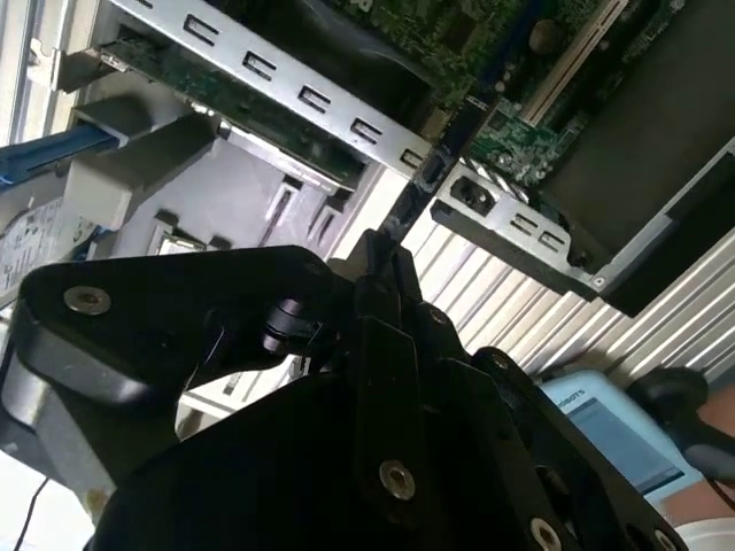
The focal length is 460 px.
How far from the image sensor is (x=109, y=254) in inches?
14.60

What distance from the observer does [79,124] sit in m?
0.298

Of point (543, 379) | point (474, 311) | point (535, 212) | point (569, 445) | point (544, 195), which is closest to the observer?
point (569, 445)

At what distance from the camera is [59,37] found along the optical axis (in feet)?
0.657

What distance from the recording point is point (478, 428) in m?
0.079

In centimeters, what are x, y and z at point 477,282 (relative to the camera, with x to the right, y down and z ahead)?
(9.7, 0.7, 39.7)

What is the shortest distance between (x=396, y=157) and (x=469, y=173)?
0.029 meters

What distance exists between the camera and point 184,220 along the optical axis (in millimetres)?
367

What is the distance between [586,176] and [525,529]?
287mm

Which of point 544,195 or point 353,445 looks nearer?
point 353,445

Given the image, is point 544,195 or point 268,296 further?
point 544,195

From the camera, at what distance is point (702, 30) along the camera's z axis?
0.262 meters

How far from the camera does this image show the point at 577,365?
434 millimetres

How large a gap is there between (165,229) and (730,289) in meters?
0.492

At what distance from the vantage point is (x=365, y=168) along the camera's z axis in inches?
12.23

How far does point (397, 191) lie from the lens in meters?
0.359

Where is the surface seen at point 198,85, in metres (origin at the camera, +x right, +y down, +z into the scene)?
(-0.098, -0.111, 0.263)

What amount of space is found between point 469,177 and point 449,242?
0.662ft

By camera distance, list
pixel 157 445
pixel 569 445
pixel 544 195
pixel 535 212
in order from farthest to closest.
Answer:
1. pixel 544 195
2. pixel 535 212
3. pixel 569 445
4. pixel 157 445

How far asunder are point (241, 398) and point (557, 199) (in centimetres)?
36.1

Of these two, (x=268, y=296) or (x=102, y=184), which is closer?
(x=268, y=296)

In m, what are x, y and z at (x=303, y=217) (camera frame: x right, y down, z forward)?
(-0.050, -0.045, 0.361)

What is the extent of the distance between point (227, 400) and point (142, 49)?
0.343 m
